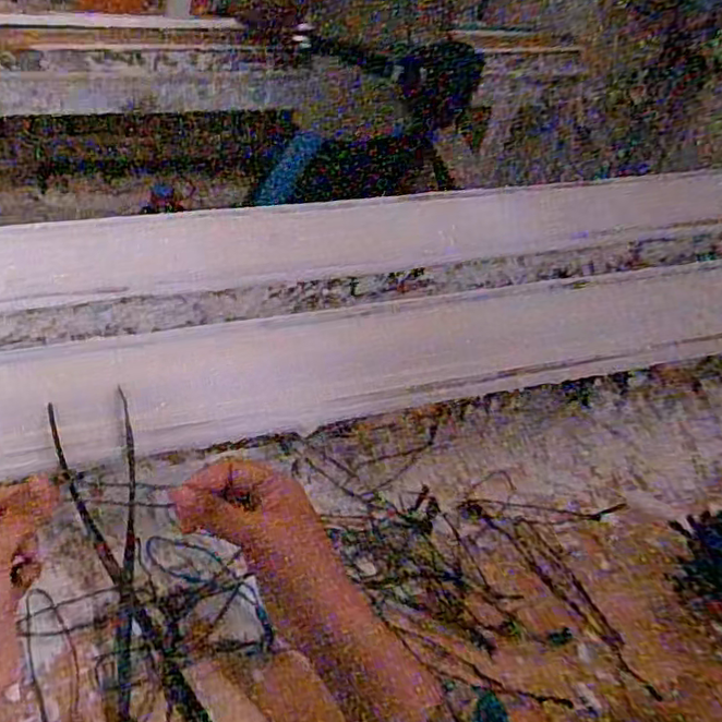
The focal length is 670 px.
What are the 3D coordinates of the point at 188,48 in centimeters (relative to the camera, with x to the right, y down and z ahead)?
(-38.2, -69.6, 136.7)

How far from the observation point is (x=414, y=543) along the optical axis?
1.736 ft

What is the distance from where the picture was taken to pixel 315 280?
71.4 centimetres

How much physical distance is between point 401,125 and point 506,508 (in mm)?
623

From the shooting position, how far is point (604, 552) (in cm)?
56.7

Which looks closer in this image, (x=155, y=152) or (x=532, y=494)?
(x=532, y=494)

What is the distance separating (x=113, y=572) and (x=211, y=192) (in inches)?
44.54

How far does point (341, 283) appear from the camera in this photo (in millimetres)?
728

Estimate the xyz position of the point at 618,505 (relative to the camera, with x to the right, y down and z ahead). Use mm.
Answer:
(203, 112, 617)

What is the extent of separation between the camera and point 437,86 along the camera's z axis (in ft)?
2.93

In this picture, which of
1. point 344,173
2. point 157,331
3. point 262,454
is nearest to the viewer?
point 262,454

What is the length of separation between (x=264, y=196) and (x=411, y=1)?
0.52 m

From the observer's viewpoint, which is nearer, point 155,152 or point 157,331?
point 157,331

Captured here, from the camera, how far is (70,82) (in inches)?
50.39

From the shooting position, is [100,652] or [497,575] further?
[497,575]

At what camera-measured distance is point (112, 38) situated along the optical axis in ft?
4.27

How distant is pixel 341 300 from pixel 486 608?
34.1 cm

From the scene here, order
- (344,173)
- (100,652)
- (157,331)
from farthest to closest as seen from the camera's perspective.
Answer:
(344,173), (157,331), (100,652)

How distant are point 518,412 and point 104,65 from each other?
1156mm

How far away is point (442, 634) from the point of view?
48.8 centimetres

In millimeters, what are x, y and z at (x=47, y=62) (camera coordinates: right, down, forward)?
(-651, -623, 1236)

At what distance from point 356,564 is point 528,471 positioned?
0.19 meters

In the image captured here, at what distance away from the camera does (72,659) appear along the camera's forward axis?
407 mm
